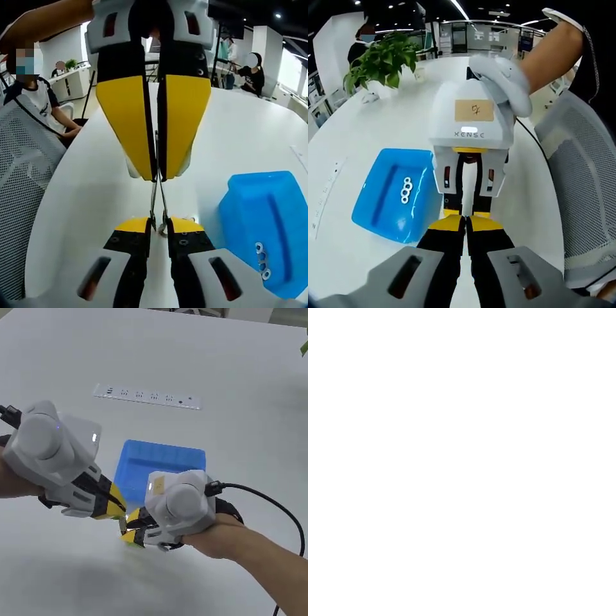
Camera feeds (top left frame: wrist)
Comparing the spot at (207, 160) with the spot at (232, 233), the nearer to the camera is the spot at (232, 233).
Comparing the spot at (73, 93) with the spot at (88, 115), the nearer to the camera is the spot at (88, 115).
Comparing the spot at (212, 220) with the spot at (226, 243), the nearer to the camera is the spot at (226, 243).
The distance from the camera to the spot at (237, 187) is 4.4 inches.
